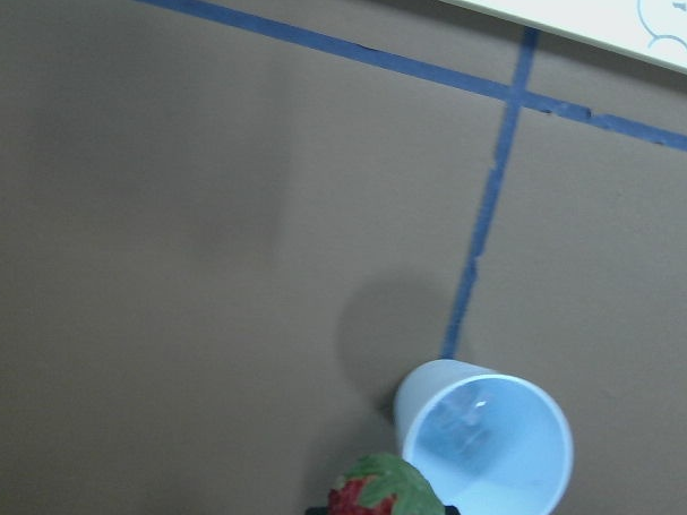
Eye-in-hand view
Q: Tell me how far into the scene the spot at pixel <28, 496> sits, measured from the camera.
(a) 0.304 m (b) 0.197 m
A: a
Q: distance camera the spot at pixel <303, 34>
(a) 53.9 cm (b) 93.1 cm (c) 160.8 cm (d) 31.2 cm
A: d
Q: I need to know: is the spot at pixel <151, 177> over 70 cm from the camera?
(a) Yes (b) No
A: b
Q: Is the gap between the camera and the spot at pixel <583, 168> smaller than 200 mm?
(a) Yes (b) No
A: b
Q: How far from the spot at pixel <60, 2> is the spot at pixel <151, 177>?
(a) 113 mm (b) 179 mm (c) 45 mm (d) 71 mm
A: a
